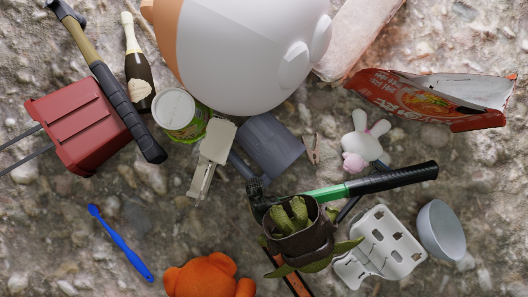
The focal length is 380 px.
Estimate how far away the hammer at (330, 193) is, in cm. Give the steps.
Edges: (248, 199), (438, 175)
Actual size parallel to the image plane ≈ 32.5 cm
Size in pixels = √((438 − 248)² + (199 − 175)²) = 192 px
Distance from the camera = focal length × actual size / size in pixels = 380 × 32.5 / 192 = 64.3 cm
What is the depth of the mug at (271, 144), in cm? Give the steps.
Edges: (239, 172), (285, 126)
Actual size parallel to the image plane ≈ 11.4 cm
Size in pixels = √((285 − 239)² + (172 − 126)²) = 65 px
Distance from the camera = focal length × actual size / size in pixels = 380 × 11.4 / 65 = 66.6 cm
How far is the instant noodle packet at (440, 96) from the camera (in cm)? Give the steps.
Edges: (344, 86), (512, 93)
Actual size parallel to the image plane ≈ 27.6 cm
Size in pixels = √((512 − 344)² + (93 − 86)²) = 168 px
Distance from the camera = focal length × actual size / size in pixels = 380 × 27.6 / 168 = 62.4 cm
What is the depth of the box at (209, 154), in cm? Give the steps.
Edges: (225, 117), (195, 206)
Actual size parallel to the image plane ≈ 15.0 cm
Size in pixels = √((225 − 195)² + (206 − 117)²) = 94 px
Distance from the camera = focal length × actual size / size in pixels = 380 × 15.0 / 94 = 60.6 cm
